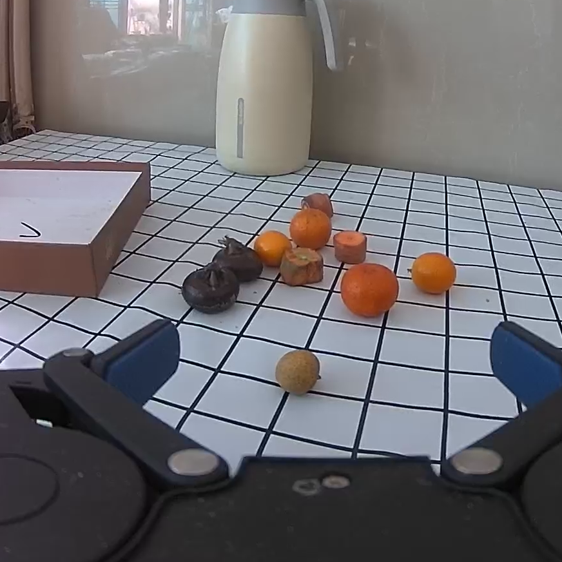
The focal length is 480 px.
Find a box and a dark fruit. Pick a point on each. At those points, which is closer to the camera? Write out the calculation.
Box: pixel (24, 225), depth ≈ 43.7 cm
Dark fruit: pixel (211, 290), depth ≈ 33.7 cm
Compare the depths: 33.7 < 43.7
Closer to the camera: dark fruit
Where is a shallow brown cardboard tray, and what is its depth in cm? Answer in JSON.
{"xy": [75, 269], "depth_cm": 33.2}
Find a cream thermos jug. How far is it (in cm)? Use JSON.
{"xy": [264, 86], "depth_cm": 60.0}
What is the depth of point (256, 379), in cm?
28.2
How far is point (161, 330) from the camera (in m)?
0.113
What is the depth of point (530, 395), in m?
0.104
